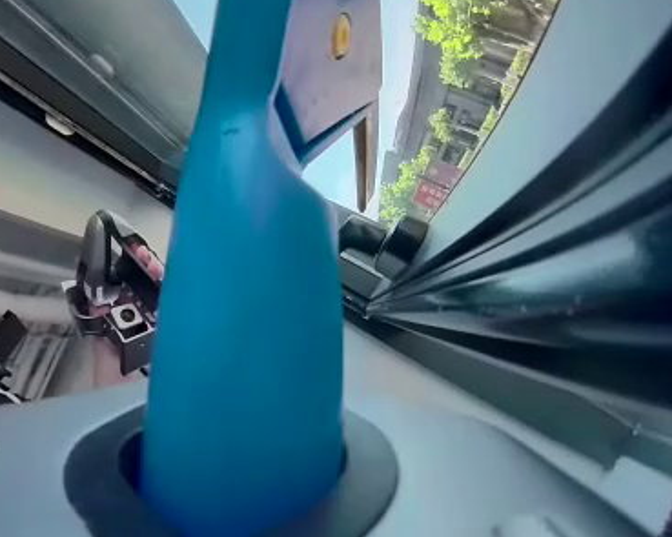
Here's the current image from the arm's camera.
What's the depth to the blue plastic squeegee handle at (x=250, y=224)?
5.3 centimeters
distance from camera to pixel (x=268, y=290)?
5.6 centimeters
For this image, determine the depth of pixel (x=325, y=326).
6.4 centimeters
